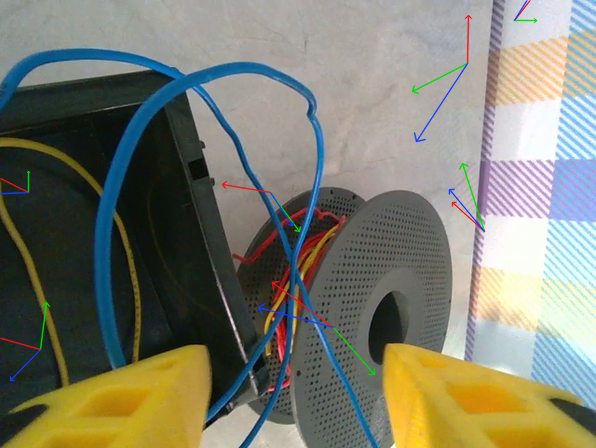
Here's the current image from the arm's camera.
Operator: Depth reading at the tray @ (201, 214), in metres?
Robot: Maybe 0.135 m.
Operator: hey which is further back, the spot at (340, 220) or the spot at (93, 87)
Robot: That's the spot at (340, 220).
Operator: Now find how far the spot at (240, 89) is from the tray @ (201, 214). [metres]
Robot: It comes to 0.129 m.
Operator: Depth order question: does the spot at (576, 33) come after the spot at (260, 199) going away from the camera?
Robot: Yes.
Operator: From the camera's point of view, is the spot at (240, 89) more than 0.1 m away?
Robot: Yes.
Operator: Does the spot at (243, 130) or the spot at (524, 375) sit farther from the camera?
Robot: The spot at (524, 375) is the farther one.
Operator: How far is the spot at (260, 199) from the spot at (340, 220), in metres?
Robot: About 0.084 m apart.
